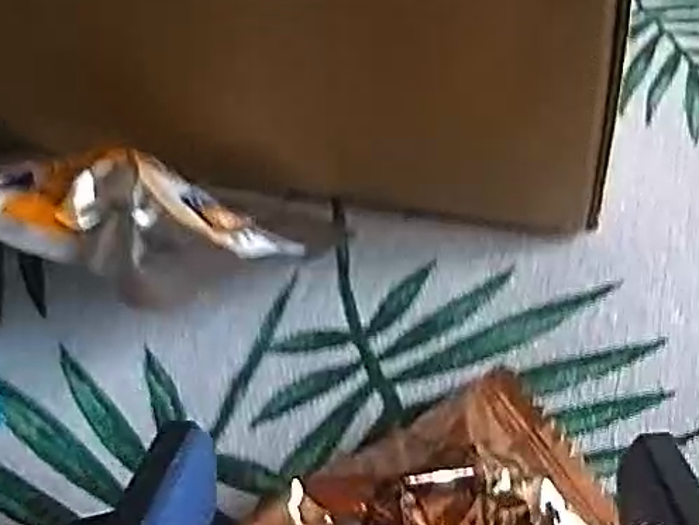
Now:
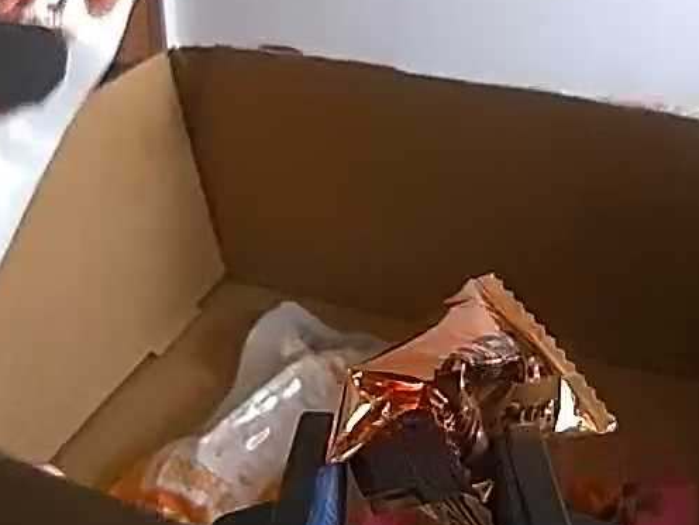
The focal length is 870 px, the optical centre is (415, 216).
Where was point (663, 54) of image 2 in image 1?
out of view
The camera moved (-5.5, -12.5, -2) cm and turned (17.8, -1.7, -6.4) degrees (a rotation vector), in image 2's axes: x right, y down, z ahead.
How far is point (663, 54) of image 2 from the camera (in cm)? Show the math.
In image 1: out of view, so can't triangulate
Depth by eye ≈ 195.9 cm
